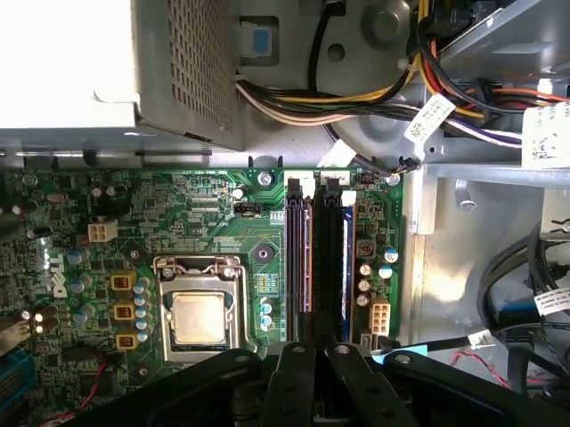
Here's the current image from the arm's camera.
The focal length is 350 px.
How far is the point at x=116, y=319 from me, looking through this camera?
(a) 358 mm (b) 204 mm
b
Let me know the depth of the shiny processor seen at x=197, y=317.
(a) 96 mm (b) 21 mm (c) 45 mm (d) 207 mm
d
whether the point at x=554, y=327 is farther from the viewer than the point at x=220, y=354
(a) No (b) Yes
b
Depth of the point at x=480, y=36 from the viewer?
(a) 218 mm (b) 381 mm (c) 124 mm
c
Who's closer to the camera, the point at x=248, y=30 or the point at x=238, y=394?
(a) the point at x=248, y=30 (b) the point at x=238, y=394
b
Tell me the distance from the viewpoint to the point at x=282, y=132.
(a) 205 mm (b) 127 mm (c) 79 mm
a
